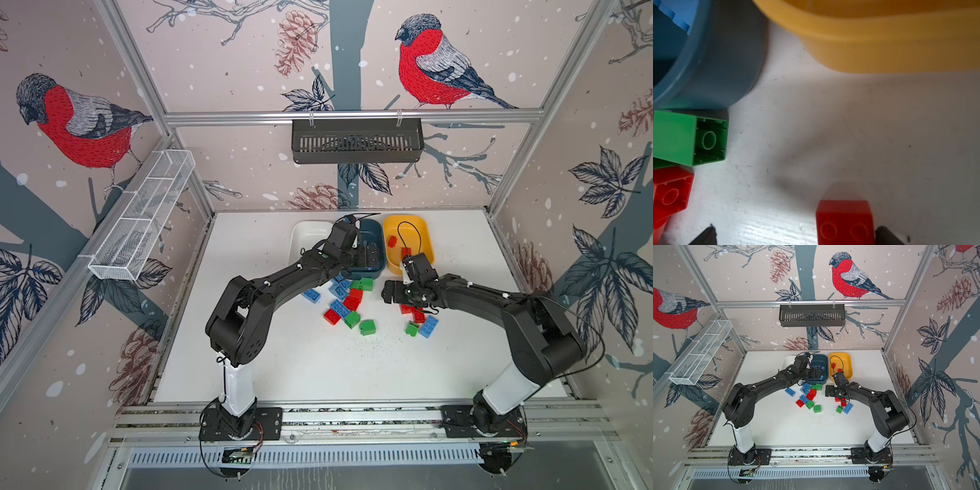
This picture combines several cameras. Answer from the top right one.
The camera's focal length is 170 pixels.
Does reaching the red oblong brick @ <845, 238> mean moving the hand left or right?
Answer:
right
